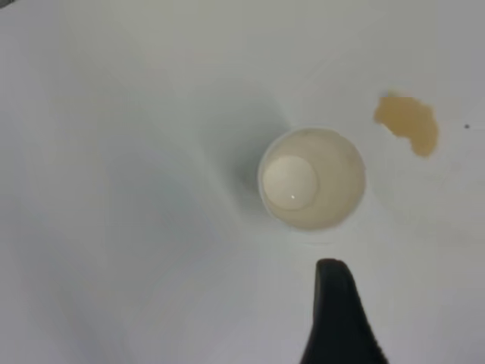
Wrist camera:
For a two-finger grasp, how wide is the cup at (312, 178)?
0.115 metres.

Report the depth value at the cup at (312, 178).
0.496 metres.

